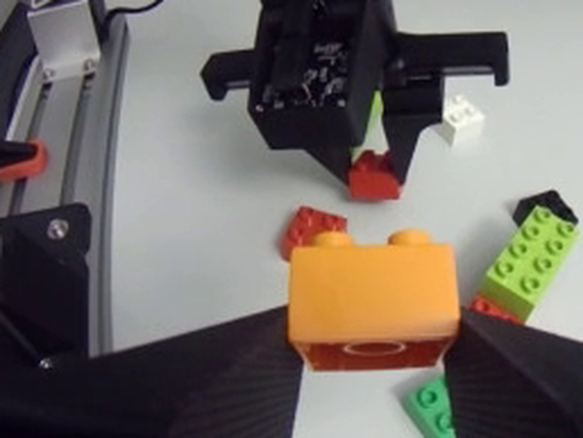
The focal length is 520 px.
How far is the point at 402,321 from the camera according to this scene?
94 millimetres

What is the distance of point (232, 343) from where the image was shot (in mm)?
77

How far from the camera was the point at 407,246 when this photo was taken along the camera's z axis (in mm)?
101

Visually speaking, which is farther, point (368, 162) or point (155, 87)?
point (155, 87)

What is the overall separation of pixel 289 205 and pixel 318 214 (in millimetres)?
36

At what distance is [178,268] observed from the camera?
320mm

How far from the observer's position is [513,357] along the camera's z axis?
6.3 cm

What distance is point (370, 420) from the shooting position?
252mm

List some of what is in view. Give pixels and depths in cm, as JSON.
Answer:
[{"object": "orange brick", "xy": [373, 296], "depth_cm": 9.7}]

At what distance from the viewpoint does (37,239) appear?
280 millimetres

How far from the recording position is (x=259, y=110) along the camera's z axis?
0.195 meters

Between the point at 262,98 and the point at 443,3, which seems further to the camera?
the point at 443,3

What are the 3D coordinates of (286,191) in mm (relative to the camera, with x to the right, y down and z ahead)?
(-3, -19, 358)

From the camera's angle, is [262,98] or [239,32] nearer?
[262,98]

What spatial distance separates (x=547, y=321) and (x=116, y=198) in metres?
0.301

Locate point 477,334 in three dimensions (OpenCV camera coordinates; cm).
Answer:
(3.0, 2.0, 8.0)

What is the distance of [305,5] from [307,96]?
40 millimetres

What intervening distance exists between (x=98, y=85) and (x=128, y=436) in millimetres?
397
